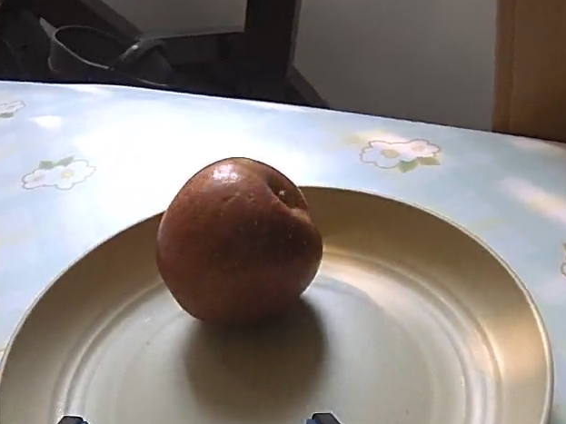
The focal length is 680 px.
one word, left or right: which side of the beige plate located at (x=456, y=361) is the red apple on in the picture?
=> left
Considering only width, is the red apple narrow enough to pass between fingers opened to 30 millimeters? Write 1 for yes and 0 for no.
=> 0
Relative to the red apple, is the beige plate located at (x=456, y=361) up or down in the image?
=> down
